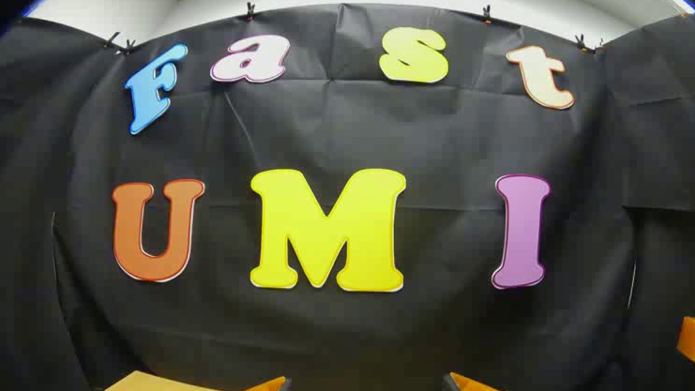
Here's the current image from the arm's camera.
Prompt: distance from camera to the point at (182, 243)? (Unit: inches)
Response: 24.7 inches.

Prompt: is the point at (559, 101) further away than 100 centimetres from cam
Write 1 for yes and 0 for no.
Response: 0

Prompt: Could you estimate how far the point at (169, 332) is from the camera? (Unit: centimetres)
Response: 57.7 centimetres.

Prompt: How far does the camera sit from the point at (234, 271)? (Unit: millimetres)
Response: 610 millimetres.

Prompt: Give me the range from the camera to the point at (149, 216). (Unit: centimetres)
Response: 64.7 centimetres.

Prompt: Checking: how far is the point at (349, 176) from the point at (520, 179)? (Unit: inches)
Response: 15.6 inches.

